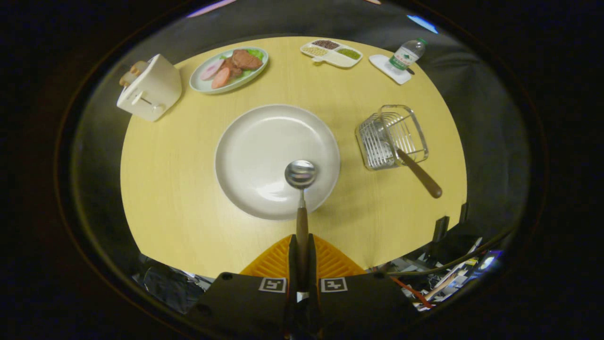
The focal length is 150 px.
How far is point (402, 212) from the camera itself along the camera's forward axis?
277 millimetres

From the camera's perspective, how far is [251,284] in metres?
0.059

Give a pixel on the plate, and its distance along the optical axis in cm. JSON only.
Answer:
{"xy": [264, 151], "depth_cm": 26.3}

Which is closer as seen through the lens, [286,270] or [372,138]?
[286,270]

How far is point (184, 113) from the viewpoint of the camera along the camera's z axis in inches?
10.29

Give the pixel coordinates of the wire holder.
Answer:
(391, 137)

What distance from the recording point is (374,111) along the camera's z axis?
29.6cm

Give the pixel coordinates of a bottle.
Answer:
[405, 55]

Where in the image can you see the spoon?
(300, 208)

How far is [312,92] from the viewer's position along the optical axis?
289 mm

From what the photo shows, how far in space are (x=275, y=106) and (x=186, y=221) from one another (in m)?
0.325

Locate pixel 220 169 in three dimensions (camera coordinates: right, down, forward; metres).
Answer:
(-0.145, -0.013, 0.238)

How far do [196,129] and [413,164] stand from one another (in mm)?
402

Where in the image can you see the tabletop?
(170, 189)

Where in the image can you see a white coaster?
(388, 70)

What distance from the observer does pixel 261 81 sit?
28.3 centimetres

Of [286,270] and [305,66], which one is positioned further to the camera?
[305,66]

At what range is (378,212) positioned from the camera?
272 millimetres

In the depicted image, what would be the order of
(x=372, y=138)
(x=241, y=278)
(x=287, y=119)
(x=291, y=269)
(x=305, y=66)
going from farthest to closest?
(x=305, y=66) > (x=287, y=119) > (x=372, y=138) > (x=291, y=269) > (x=241, y=278)

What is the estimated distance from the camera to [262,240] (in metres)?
0.255

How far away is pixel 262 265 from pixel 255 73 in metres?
0.380

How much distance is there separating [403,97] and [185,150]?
0.567 m

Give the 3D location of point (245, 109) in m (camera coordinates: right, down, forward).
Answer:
(-0.123, -0.157, 0.274)
